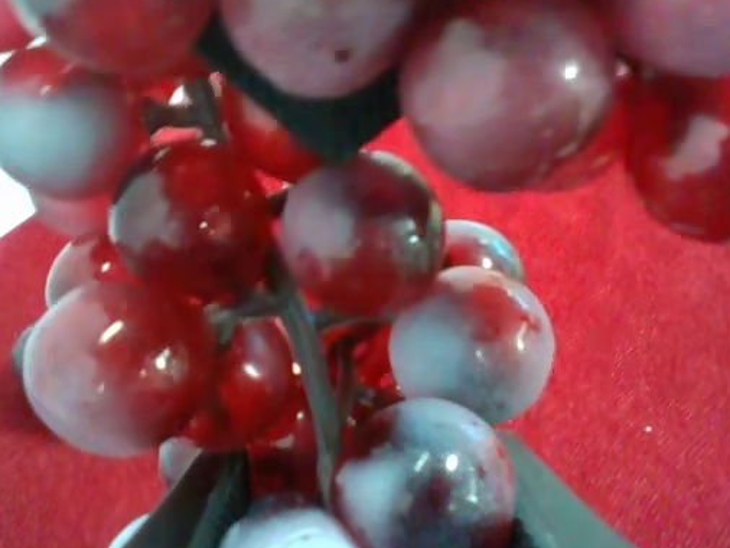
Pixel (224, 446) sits 10.3 cm from the camera.
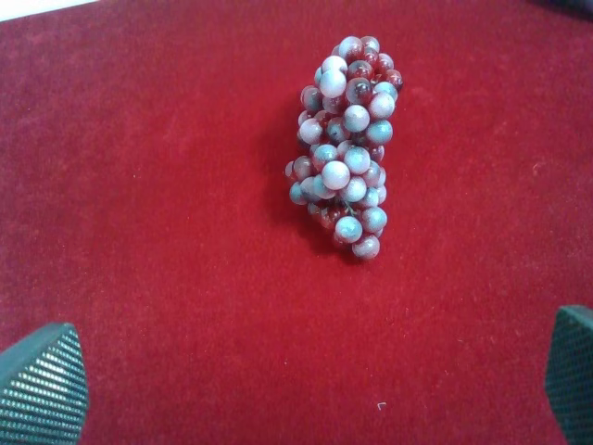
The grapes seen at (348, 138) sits 39.3 cm from the camera.
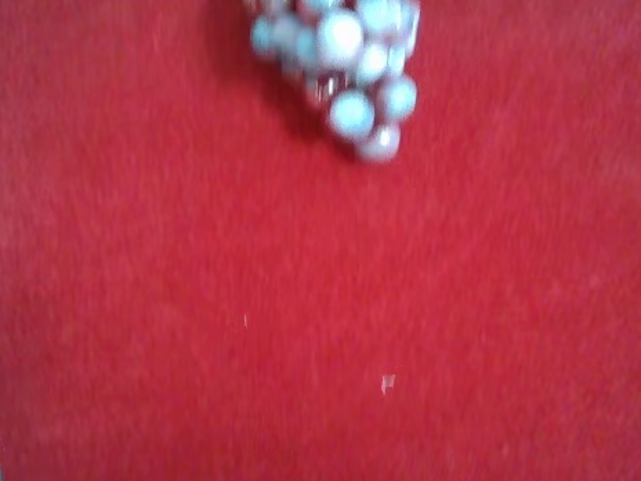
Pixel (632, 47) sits 38.7 cm from the camera.
